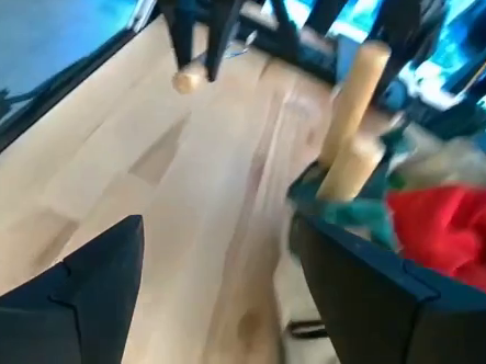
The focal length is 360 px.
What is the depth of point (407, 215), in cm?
20.8
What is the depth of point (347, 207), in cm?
16.6
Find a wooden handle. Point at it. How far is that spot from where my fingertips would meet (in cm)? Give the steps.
Where the fingertips would meet: pixel (227, 228), depth ≈ 10.9 cm
Wooden handle: pixel (353, 97), depth ≈ 21.1 cm
Ahead = object depth − fingertip depth = 21.1 − 10.9 = 10.2 cm
Right of the fingertips ≈ 8.5 cm
Down from the fingertips ≈ -6.1 cm
Total distance = √(ahead² + right² + down²) = √(10.2² + 8.5² + (-6.1)²) = 14.6 cm
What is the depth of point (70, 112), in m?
0.36
